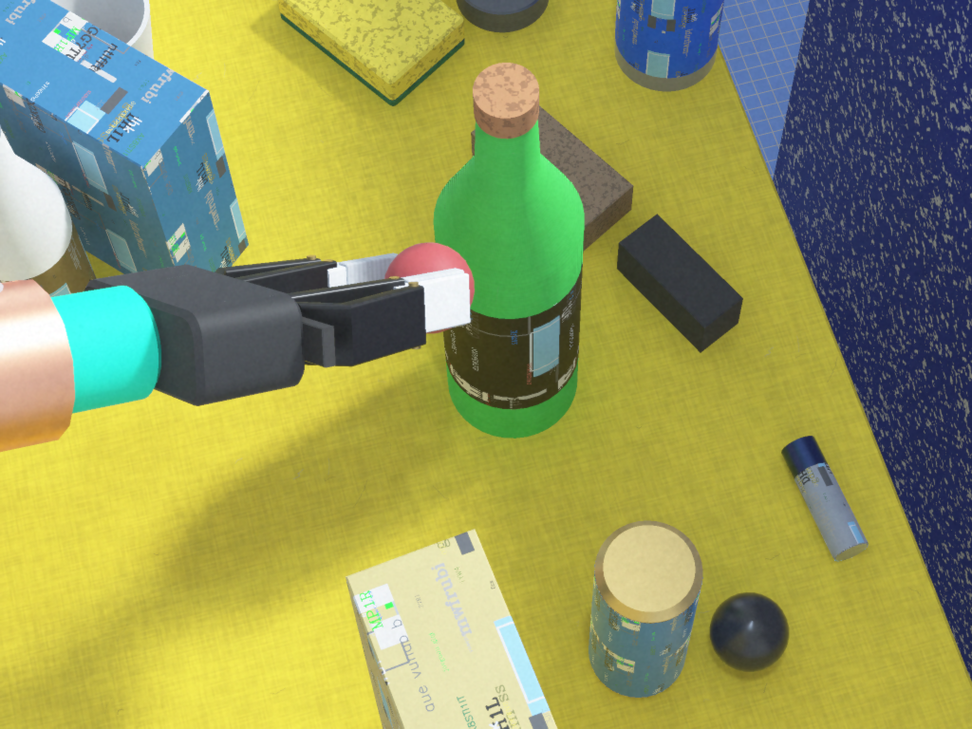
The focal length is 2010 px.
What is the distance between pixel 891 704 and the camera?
1.085m

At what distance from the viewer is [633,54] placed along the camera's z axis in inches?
48.84

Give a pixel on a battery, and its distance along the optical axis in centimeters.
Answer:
(824, 498), 111.7 centimeters

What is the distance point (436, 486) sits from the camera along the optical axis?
45.17 inches

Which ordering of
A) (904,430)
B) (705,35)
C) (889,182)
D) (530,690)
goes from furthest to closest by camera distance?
1. (904,430)
2. (889,182)
3. (705,35)
4. (530,690)

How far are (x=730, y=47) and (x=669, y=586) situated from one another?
121.1 centimetres

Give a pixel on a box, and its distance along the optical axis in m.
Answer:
[679, 283], 1.164 m

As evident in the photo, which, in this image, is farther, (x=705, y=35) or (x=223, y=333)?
(x=705, y=35)

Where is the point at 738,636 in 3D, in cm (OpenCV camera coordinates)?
(13.4, 14.4, 106.3)

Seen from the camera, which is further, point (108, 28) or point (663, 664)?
point (108, 28)

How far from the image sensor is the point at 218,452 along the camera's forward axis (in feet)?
3.805

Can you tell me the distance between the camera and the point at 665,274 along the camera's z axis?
116.7 centimetres

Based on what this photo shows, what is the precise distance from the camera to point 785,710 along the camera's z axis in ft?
3.561

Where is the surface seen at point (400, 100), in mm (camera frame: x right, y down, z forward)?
(-54, -166, 1260)

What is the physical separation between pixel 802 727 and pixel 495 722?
34.0 cm

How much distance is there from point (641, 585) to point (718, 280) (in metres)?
0.251

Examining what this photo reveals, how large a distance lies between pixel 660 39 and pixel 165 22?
0.323 m

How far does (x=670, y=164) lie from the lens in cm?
123.8

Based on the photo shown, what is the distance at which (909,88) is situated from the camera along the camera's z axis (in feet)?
4.631
